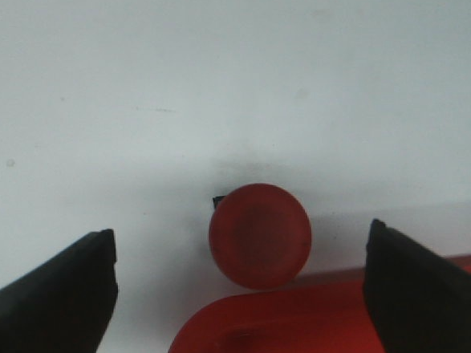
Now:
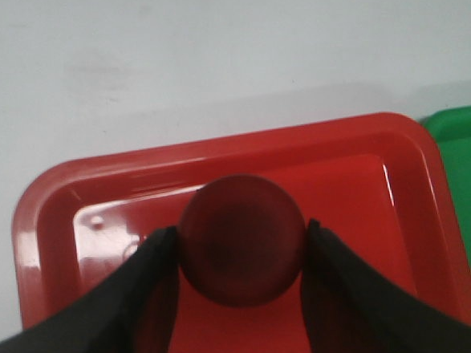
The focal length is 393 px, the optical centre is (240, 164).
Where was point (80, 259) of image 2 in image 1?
out of view
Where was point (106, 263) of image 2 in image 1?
out of view
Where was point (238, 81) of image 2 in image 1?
[412, 184]
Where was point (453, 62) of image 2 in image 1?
out of view
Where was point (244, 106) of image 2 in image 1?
[419, 215]
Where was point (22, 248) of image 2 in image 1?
out of view
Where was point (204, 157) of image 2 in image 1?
hidden
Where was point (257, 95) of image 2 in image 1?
[435, 202]
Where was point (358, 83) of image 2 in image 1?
out of view
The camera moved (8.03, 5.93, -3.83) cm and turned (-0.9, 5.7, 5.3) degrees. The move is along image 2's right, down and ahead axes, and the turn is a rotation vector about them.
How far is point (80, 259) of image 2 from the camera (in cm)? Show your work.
Same point in image 1: out of view, so can't triangulate
Depth by eye ≈ 24.2 cm
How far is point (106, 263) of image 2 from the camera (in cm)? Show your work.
Same point in image 1: out of view, so can't triangulate
Depth by eye ≈ 24.4 cm
